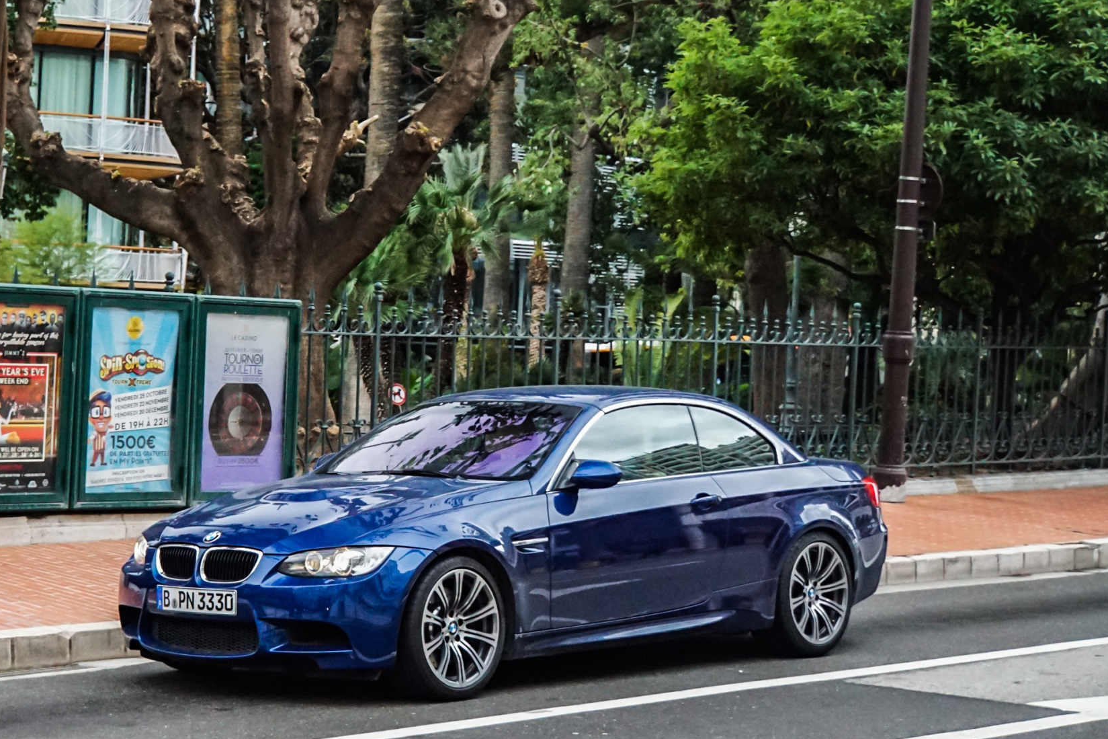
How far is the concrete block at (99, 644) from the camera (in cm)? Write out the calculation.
Edge pixels: (70, 660), (137, 653)
Actual size ≈ 36.6 cm
Size in pixels = sqrt((137 - 70)^2 + (660 - 653)^2) = 67 px
Focal length ≈ 1940 px
Distance from the camera = focal length * actual size / size in pixels = 1940 * 36.6 / 67 = 1059.8 cm
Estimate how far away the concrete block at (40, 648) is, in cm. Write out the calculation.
Edge pixels: (11, 650), (69, 644)
Actual size ≈ 30.7 cm
Size in pixels = sqrt((69 - 11)^2 + (650 - 644)^2) = 58 px
Distance from the camera = focal length * actual size / size in pixels = 1940 * 30.7 / 58 = 1026.9 cm
